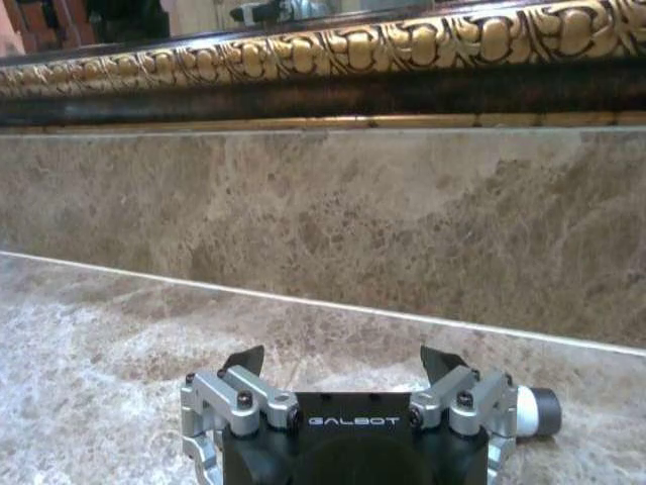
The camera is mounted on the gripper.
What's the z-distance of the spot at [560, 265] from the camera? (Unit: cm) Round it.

Close to 23cm.

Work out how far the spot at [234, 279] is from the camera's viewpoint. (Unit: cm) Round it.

Maybe 34cm.

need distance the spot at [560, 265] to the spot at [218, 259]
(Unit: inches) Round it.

Estimated: 12in.

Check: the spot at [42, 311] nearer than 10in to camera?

no

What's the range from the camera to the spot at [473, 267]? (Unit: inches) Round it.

10in or so.

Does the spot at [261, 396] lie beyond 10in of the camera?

no

